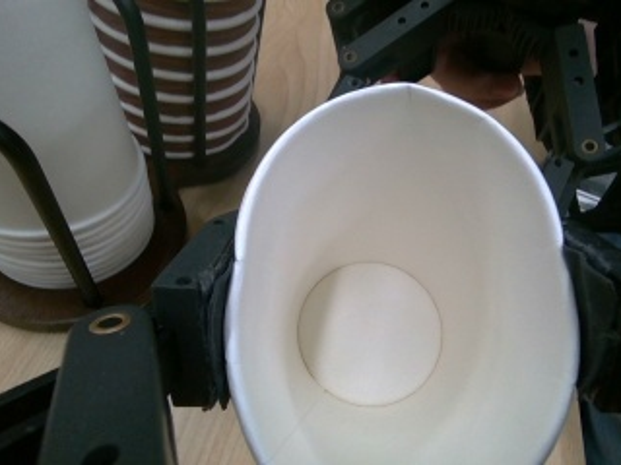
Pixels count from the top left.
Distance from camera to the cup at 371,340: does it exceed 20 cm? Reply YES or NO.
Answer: NO
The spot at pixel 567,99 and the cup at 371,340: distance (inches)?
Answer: roughly 4.0 in
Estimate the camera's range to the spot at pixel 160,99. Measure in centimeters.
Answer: roughly 22.7 cm
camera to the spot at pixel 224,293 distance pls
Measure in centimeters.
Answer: roughly 7.7 cm
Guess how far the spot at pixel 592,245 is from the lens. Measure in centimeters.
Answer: roughly 7.5 cm
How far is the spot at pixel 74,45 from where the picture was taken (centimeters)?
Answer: roughly 14.0 cm
